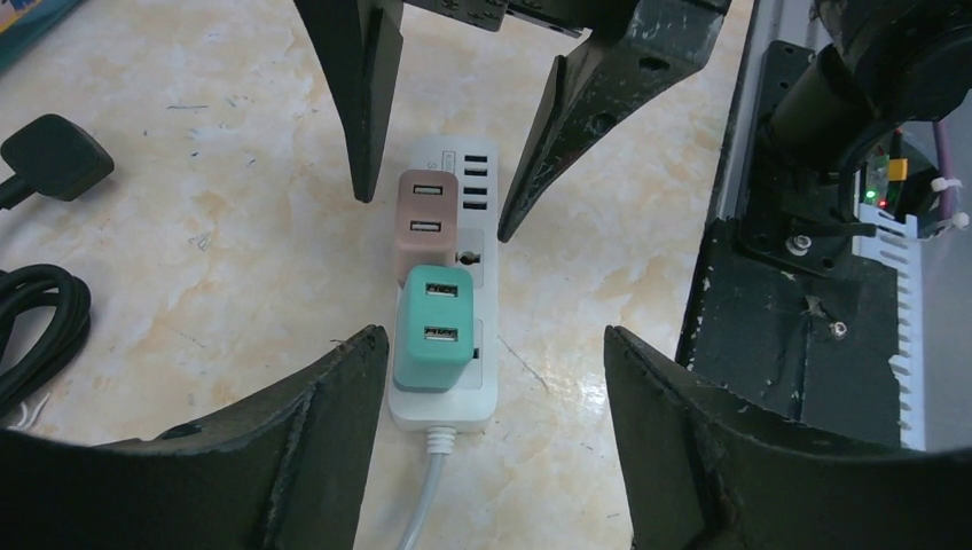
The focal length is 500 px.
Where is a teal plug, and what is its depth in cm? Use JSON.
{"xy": [433, 323], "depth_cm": 18.3}
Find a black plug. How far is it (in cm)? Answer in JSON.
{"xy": [59, 160], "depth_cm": 24.7}
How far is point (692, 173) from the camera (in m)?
0.327
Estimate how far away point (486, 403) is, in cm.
22.0
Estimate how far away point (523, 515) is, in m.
0.230
